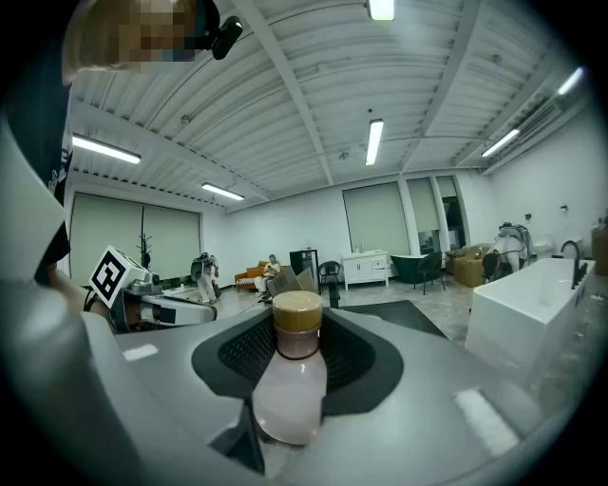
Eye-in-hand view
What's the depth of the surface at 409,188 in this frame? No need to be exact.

3.2m.

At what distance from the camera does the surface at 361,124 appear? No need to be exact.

1.8m.

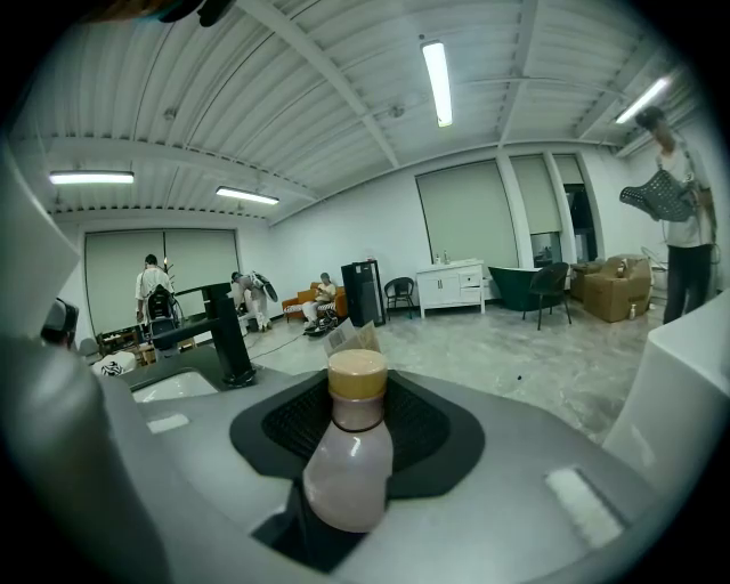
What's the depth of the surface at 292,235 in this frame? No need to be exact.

4.1m.

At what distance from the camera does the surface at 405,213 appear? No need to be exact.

2.9m.

